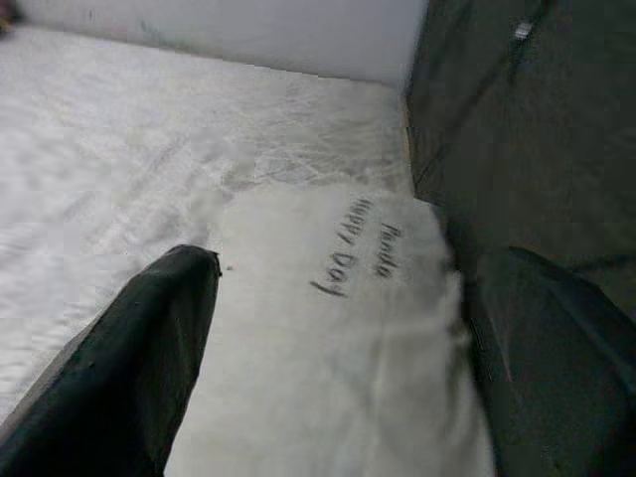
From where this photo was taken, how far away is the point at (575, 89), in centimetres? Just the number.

28.4

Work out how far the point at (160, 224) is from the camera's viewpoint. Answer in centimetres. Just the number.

65.5

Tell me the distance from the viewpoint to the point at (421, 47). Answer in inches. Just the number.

38.8

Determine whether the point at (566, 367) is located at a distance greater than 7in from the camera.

No.

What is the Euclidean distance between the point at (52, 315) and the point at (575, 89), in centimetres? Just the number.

59.5

